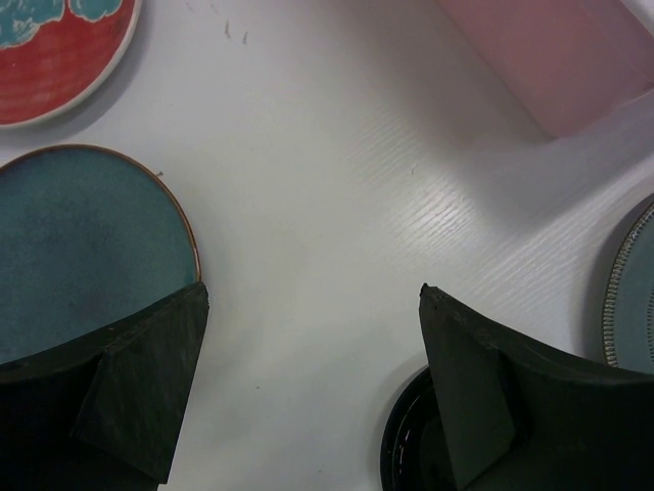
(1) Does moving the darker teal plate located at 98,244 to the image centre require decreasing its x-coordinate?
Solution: no
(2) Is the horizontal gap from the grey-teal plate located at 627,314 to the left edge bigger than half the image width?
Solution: yes
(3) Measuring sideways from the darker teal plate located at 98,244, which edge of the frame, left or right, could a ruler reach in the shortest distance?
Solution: left
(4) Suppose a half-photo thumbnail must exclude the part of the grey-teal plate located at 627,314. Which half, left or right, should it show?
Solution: left
